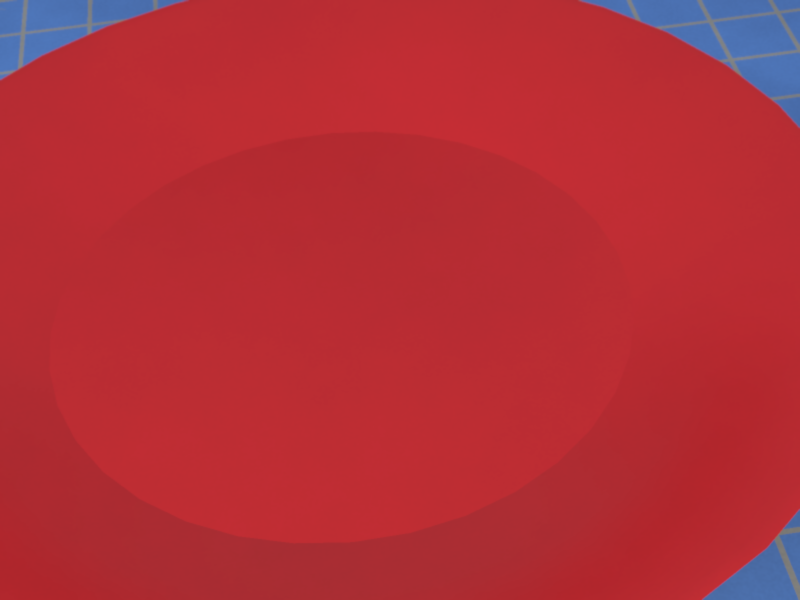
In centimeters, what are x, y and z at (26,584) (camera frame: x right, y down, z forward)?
(-6.7, 5.1, 26.8)

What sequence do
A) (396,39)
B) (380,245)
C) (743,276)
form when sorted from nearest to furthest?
(743,276) < (380,245) < (396,39)

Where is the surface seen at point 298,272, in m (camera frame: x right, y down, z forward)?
(-0.023, -0.006, 0.342)

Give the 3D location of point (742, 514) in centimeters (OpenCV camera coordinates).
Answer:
(6.1, 3.8, 26.6)

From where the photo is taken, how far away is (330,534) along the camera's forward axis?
0.287 metres

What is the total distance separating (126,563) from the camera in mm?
277

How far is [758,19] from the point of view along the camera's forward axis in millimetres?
412

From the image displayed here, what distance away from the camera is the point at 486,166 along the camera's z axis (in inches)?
14.40

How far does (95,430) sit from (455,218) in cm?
9.9

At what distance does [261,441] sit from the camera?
30.5cm

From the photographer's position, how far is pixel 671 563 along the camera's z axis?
0.260 meters

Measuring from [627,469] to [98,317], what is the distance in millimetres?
125

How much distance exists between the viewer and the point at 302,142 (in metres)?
0.377

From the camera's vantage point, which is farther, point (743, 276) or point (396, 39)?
point (396, 39)

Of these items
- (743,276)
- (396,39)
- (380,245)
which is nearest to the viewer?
(743,276)

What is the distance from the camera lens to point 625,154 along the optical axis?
357mm

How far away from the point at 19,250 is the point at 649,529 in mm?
163

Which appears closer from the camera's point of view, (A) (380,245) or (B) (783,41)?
(A) (380,245)

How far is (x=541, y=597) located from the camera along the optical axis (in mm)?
260

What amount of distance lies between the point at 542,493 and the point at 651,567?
3.4 cm

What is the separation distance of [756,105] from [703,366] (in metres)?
0.078
